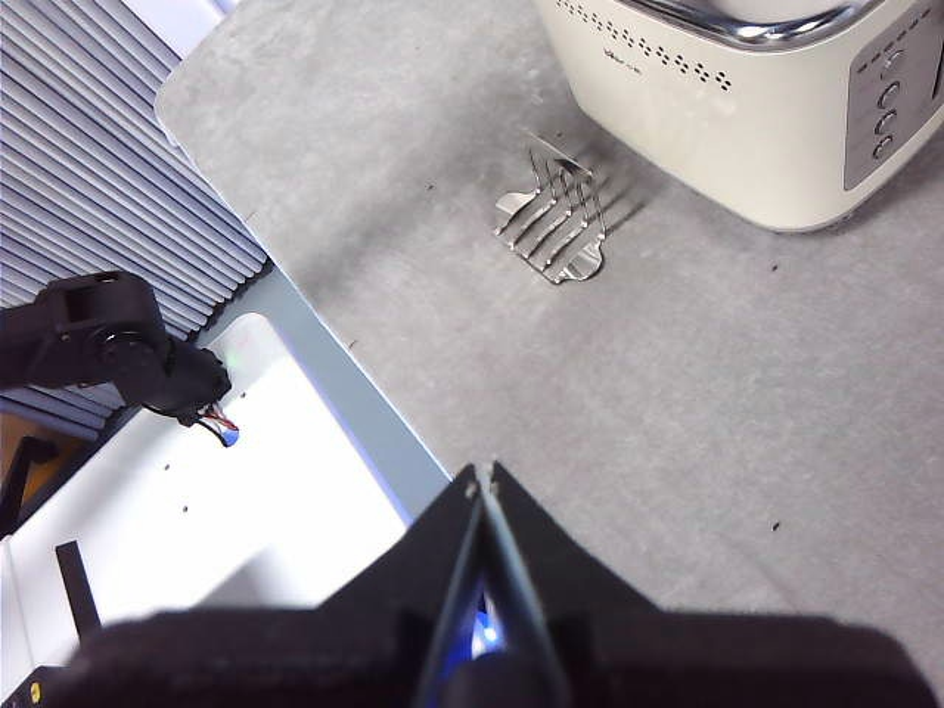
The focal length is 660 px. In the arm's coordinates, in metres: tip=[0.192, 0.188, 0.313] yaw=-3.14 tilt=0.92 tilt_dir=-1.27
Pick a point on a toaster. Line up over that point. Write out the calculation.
Toaster: pixel (785, 109)
Where the gripper would land: (673, 646)
Offset right in the image: about 0.096 m
Offset up in the image: about 0.227 m
Image right, in the arm's axes = (cos(yaw), sin(yaw)) = (cos(-3.14), sin(-3.14)) = (-1.000, -0.002)
Image up, in the arm's axes = (-sin(yaw), cos(yaw)) = (0.002, -1.000)
Move = offset right * image right + offset up * image up = 0.096 * (-1.000, -0.002) + 0.227 * (0.002, -1.000) = (-0.096, -0.227) m
Goal = tip + move = (0.192, 0.188) + (-0.096, -0.227) = (0.096, -0.039) m
Length of the move = sqrt((-0.096)^2 + (-0.227)^2) = 0.246 m
Lined up to begin with (within 0.02 m)? 0.246 >= 0.02, so no
